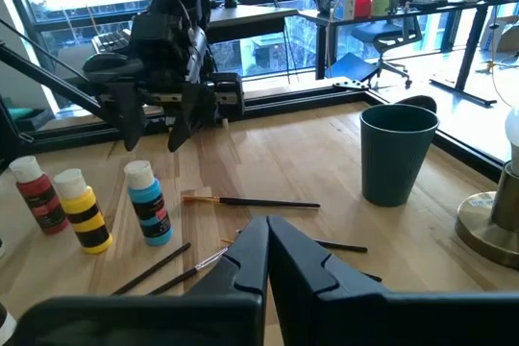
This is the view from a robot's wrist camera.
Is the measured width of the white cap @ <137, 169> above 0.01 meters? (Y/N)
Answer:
Y
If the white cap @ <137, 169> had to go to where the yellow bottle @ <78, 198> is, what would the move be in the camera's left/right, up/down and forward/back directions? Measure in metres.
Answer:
left 0.064, down 0.030, forward 0.006
